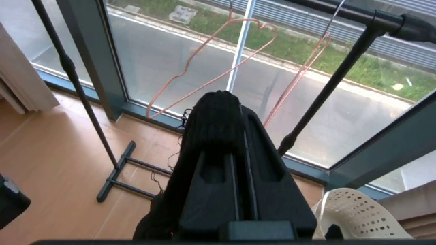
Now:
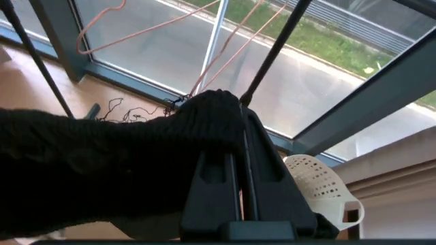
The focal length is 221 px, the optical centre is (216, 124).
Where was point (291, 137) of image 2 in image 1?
[327, 167]
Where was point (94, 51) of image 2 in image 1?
[129, 90]
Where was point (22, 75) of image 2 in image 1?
[67, 117]
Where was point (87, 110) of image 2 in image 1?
[124, 147]
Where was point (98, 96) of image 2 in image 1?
[134, 134]
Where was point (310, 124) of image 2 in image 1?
[348, 154]
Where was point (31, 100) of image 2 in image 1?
[74, 139]
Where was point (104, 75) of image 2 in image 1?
[139, 113]
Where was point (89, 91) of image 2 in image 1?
[126, 129]
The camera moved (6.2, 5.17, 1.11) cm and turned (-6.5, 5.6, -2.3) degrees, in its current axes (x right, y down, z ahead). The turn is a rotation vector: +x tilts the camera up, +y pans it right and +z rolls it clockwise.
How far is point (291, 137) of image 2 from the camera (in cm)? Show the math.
Match in image 1: (327, 167)
Lens distortion: small
Corrected for the turn = (327, 167) rotated by (6.5, -5.6, 2.3) degrees = (298, 144)
Parallax in x = 298 - 291 = 7 px, too small to triangulate
Estimated depth ≈ 152.7 cm
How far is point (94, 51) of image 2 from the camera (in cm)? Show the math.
Match in image 1: (129, 90)
Lens distortion: small
Corrected for the turn = (129, 90) rotated by (6.5, -5.6, 2.3) degrees = (102, 57)
Parallax in x = 102 - 94 = 8 px, too small to triangulate
Estimated depth ≈ 138.8 cm
